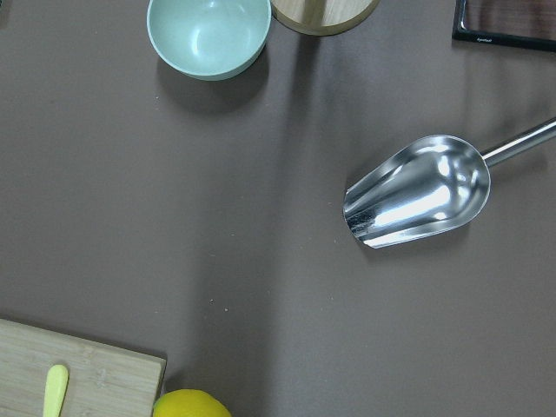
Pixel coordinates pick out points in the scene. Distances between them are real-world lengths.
how far away is pixel 544,62 from pixel 544,168
Answer:
4.8 inches
What's the range from the camera to pixel 503,188?
Answer:
17.2 inches
the depth at pixel 493,58?
Answer:
17.9 inches
